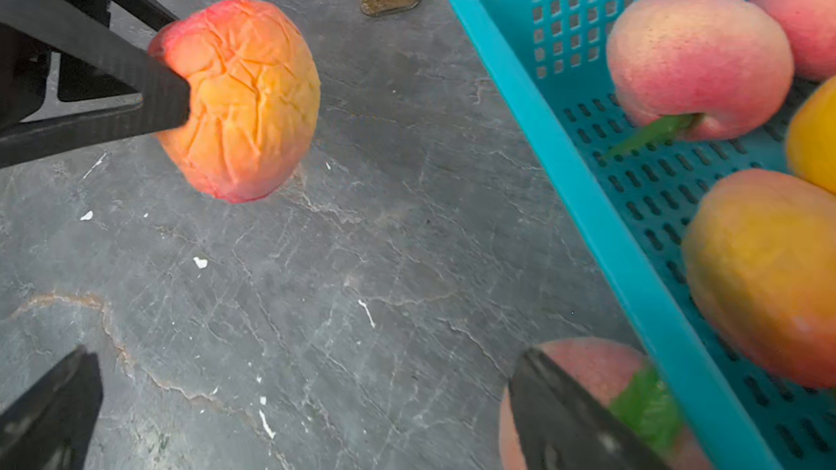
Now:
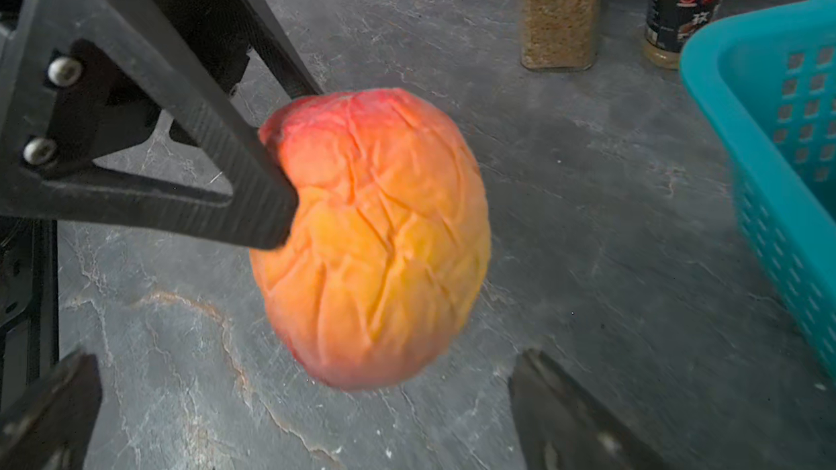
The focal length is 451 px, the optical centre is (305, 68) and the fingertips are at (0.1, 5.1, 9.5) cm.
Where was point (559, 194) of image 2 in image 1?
[394, 119]
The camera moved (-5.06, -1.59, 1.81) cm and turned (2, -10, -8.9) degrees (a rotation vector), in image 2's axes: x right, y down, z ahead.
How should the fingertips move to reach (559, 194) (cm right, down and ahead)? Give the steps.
Same point in image 1: (394, 119)
Lens distortion: small
Corrected for the turn = (394, 119) rotated by (-2, 10, 8.9) degrees = (469, 158)
Disparity in x = 469 - 559 = -90 px
Pixels from centre = 469 - 305 = 164 px
Depth = (focal length * move right - pixels from centre * move ahead) / disparity = (451 * (-5.06) - 164 * 1.81) / (-90) = (-2282.06 - 296.84) / (-90) = -2578.9 / (-90) = 28.7 cm
Right of the camera ≈ 16.2 cm
Down from the camera ≈ 7.5 cm
Offset = (right, down, depth) - fingertips = (16.2, 7.5, 28.7) - (0.1, 5.1, 9.5) = (16.1, 2.4, 19.2) cm
Between the fingers? no
